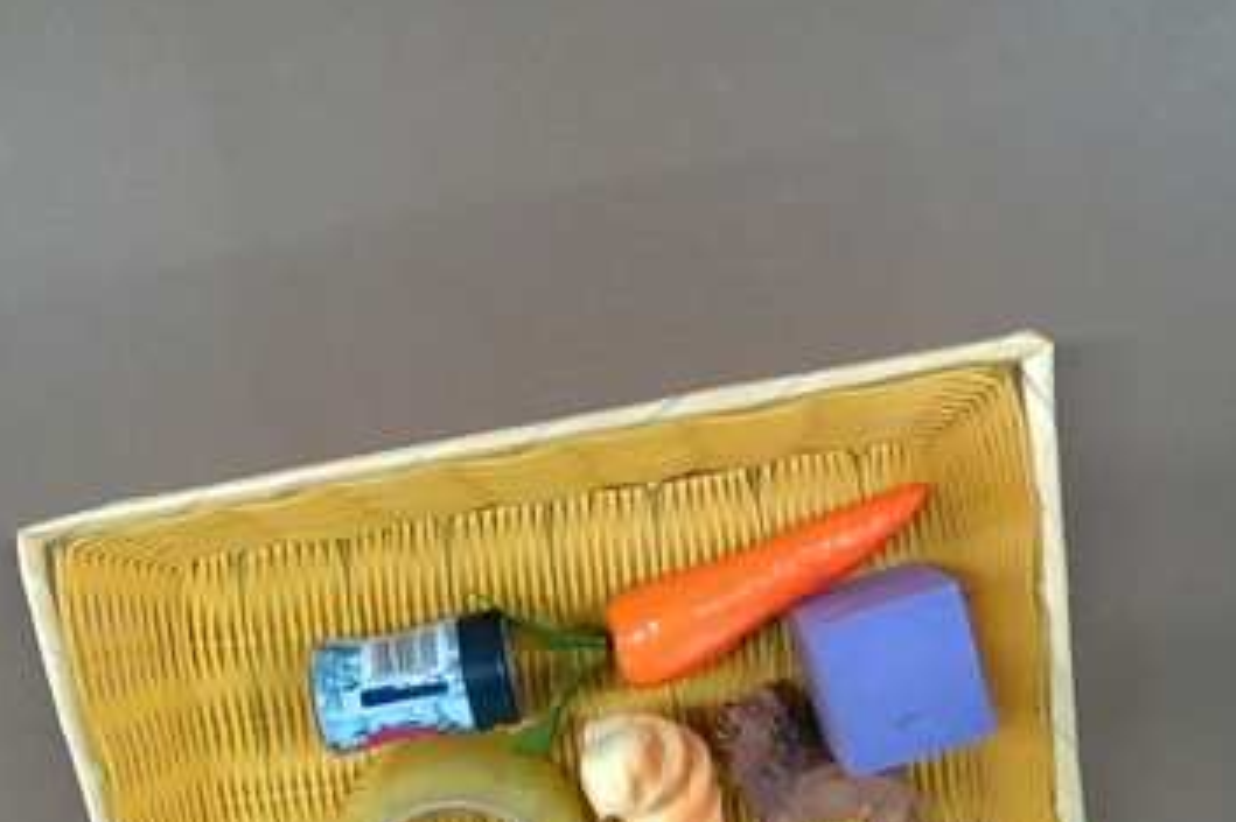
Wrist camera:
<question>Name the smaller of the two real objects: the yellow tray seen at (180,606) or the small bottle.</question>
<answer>the small bottle</answer>
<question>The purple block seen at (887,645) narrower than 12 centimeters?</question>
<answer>yep</answer>
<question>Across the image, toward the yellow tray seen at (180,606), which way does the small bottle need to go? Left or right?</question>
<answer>left</answer>
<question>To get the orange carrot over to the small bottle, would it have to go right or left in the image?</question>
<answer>left</answer>
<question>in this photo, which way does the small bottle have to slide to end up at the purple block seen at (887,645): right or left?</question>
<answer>right</answer>
